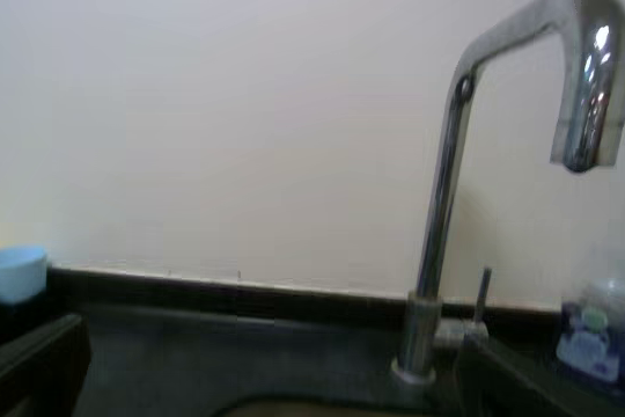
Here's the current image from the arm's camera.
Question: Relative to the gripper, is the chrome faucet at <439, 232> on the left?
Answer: no

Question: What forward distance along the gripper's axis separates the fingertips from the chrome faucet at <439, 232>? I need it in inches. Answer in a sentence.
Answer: Depth-wise, along the approach, the chrome faucet at <439, 232> lies in front of the fingers by 10.4 in.

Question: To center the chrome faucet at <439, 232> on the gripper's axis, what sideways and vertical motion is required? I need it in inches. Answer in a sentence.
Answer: To center the chrome faucet at <439, 232> on the tool axis, the gripper moves 6.5 in to the right and 4.9 in down.

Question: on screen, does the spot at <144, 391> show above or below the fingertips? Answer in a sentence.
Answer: The spot at <144, 391> appears below the fingertips in the shot.

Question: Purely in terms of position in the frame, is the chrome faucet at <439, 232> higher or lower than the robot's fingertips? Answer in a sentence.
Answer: The chrome faucet at <439, 232> is higher in the frame.

